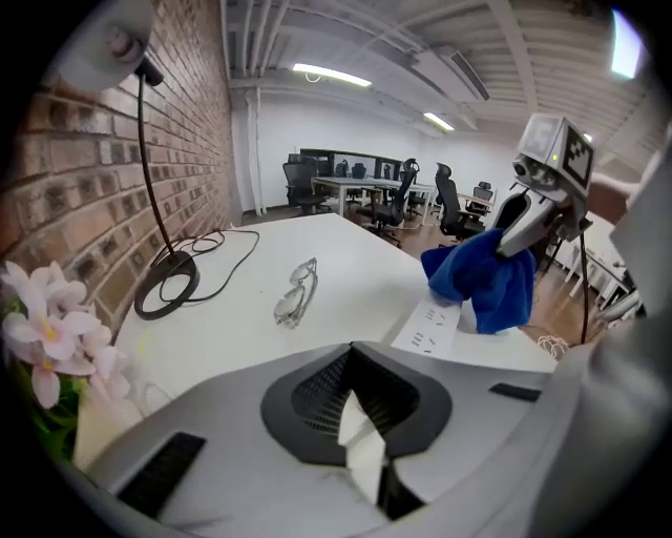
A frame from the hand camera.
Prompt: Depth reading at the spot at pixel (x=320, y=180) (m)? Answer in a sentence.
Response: The depth at the spot at pixel (x=320, y=180) is 2.45 meters.

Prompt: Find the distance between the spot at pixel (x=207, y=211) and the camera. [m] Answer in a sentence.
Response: The spot at pixel (x=207, y=211) has a depth from the camera of 0.76 meters.

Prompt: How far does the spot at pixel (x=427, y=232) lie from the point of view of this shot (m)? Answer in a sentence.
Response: The picture puts the spot at pixel (x=427, y=232) at a depth of 2.85 meters.

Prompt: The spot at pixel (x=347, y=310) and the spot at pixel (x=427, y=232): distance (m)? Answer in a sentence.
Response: The 3D distance between the spot at pixel (x=347, y=310) and the spot at pixel (x=427, y=232) comes to 3.11 meters.

